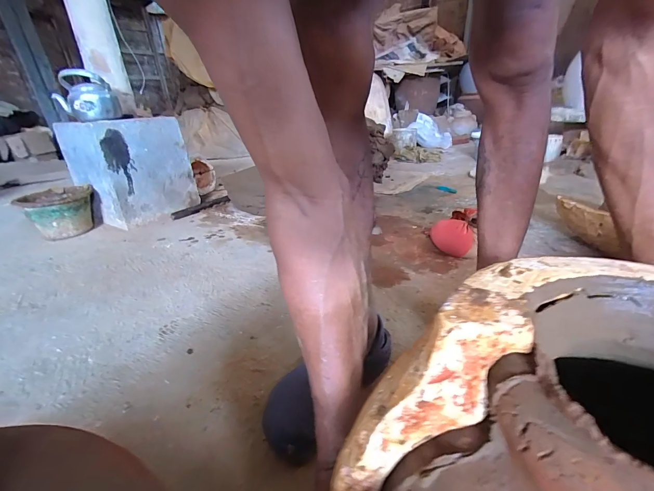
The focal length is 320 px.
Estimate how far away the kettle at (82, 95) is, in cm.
116.3
